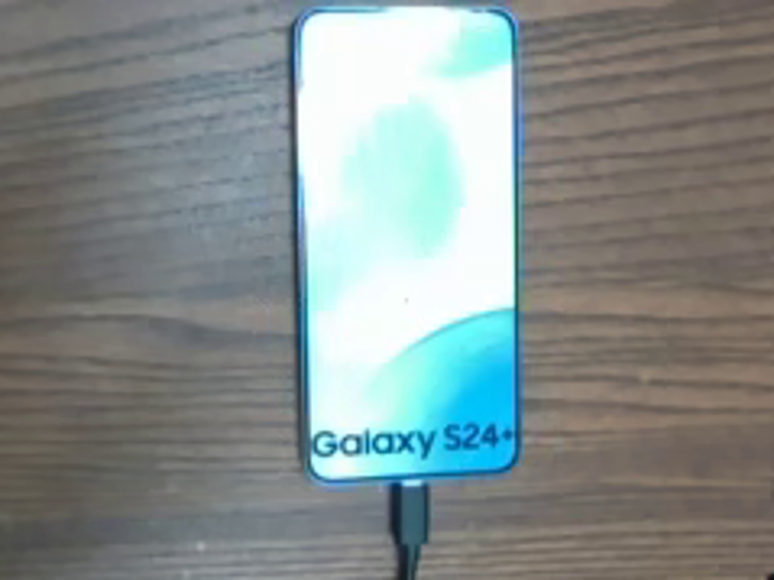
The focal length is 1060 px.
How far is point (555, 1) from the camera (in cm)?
36.2
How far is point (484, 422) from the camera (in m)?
0.358
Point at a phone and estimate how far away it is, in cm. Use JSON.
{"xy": [406, 72], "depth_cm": 34.6}
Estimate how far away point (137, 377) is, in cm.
35.1
